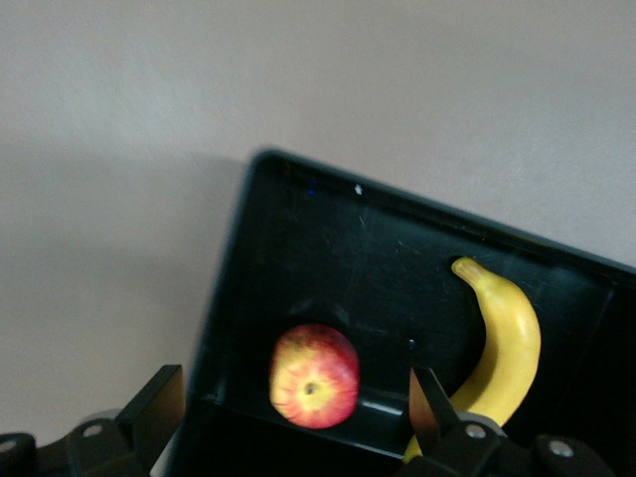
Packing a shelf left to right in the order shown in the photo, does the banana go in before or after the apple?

After.

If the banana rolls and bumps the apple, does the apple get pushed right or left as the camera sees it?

Left.

